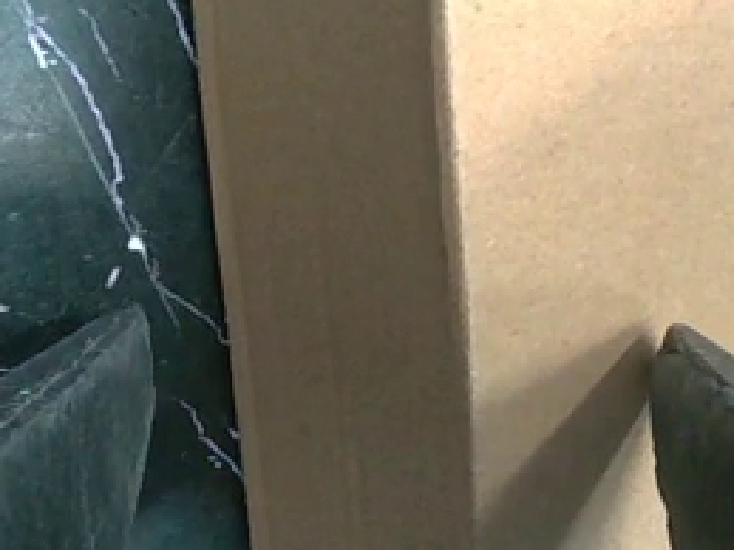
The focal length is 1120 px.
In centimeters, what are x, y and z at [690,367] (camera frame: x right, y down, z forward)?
(3.6, 1.0, 12.5)

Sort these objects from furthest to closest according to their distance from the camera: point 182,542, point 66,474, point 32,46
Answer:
point 182,542 → point 32,46 → point 66,474

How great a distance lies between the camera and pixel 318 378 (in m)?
0.149

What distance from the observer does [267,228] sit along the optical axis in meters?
0.149

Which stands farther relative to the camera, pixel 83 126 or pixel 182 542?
pixel 182 542

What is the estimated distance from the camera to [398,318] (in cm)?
13.2

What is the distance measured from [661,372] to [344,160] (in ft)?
0.155

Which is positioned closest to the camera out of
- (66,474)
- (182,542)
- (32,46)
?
(66,474)

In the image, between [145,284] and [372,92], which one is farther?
[145,284]

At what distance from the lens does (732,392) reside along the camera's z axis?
0.372ft

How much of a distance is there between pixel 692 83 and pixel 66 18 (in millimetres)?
81

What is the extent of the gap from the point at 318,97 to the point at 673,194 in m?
0.048

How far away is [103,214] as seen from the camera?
153mm

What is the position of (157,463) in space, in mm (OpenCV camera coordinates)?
(-31, 27, 166)

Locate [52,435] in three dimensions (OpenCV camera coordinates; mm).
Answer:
(-31, 15, 110)

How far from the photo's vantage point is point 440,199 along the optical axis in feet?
0.398

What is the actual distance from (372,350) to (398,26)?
0.134 ft

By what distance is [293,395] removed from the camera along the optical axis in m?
0.155

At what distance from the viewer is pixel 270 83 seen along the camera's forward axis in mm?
140

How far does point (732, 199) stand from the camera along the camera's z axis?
5.92 inches

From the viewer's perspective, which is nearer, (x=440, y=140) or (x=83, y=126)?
(x=440, y=140)

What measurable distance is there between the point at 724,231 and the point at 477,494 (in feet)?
0.170
